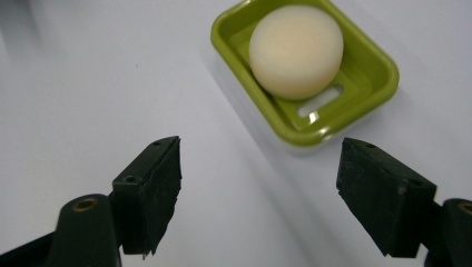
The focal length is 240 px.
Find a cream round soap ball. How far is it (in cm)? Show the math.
Position in the image: (295, 43)
Edges: (249, 52), (342, 52)
Size in pixels = 342 − 249 = 93 px
Real size ≈ 6.4 cm
Distance from the camera = focal length × real size ÷ size in pixels = 240 × 6.4 ÷ 93 = 16.5 cm
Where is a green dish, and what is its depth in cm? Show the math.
Position in the image: (367, 76)
Edges: (250, 95), (352, 23)
Size in pixels = √((352 − 250)² + (95 − 23)²) = 125 px
Real size ≈ 9.4 cm
Distance from the camera = focal length × real size ÷ size in pixels = 240 × 9.4 ÷ 125 = 18.0 cm
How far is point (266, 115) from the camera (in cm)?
16.2
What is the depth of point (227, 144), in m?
0.20
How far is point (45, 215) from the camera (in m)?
0.20
